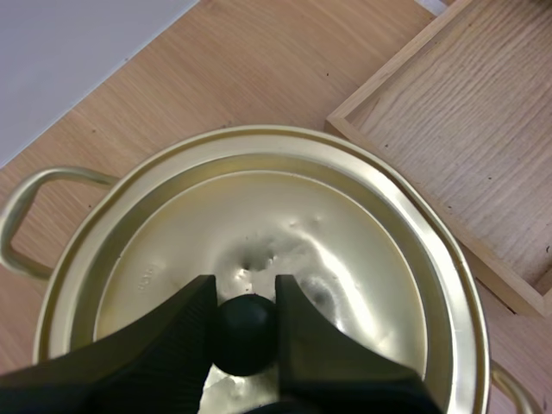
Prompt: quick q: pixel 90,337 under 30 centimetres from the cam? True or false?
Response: true

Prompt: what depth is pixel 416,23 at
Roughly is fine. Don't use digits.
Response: twenty-four centimetres

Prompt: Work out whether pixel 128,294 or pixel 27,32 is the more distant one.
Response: pixel 27,32

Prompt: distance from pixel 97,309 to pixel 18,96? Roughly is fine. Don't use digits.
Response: twenty centimetres

